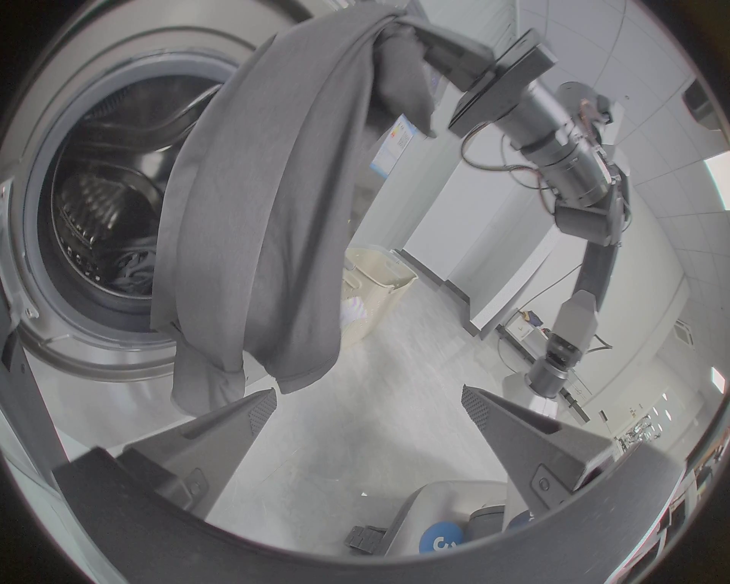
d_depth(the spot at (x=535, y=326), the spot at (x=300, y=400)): 138.5 centimeters
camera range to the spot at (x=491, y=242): 213.9 centimeters
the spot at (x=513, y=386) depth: 35.6 centimeters
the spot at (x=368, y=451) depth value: 49.6 centimeters
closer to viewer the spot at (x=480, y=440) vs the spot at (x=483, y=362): the spot at (x=480, y=440)
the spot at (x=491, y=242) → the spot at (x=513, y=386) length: 231.6 centimeters
